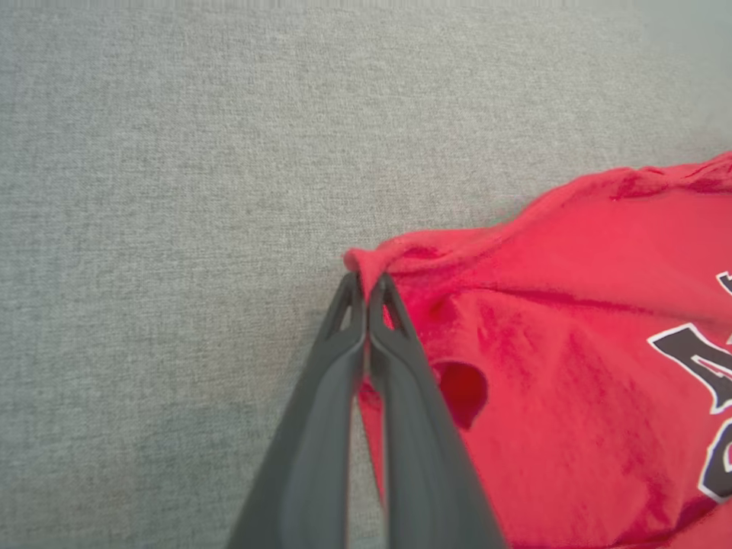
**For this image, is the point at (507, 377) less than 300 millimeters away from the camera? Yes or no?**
Yes.

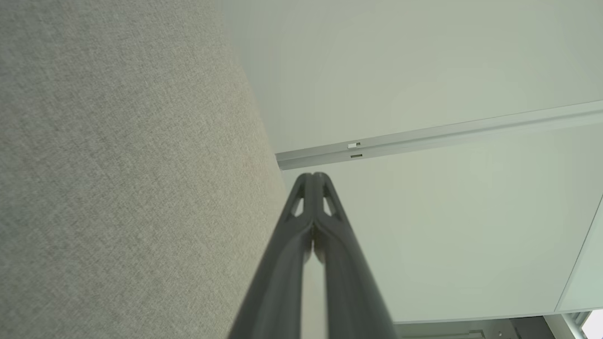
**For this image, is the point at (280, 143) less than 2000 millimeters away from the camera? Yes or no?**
Yes.

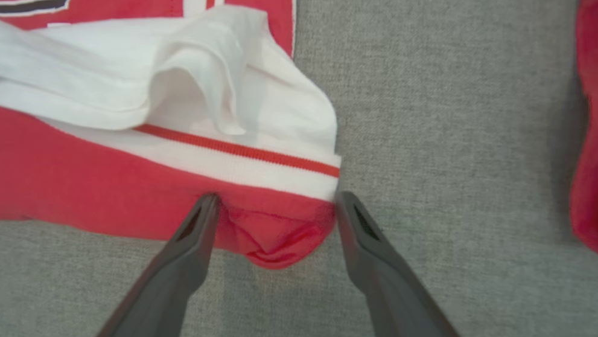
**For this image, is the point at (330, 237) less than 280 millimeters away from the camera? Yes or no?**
Yes.

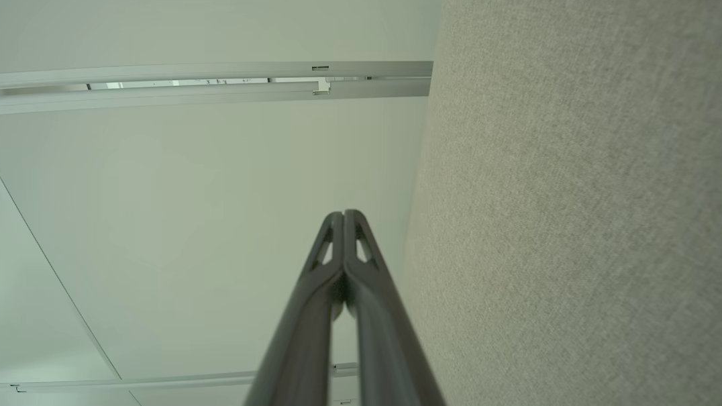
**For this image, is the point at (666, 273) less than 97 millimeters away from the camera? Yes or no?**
No.

